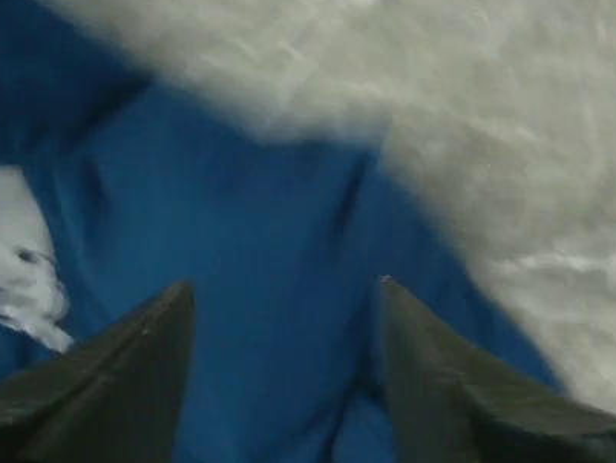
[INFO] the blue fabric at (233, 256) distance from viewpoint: 0.31 metres
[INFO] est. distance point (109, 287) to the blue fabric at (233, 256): 0.08 metres
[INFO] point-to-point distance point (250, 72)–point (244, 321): 0.16 metres
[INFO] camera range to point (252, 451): 0.30 metres
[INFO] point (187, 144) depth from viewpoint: 0.34 metres
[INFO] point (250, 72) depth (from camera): 0.37 metres
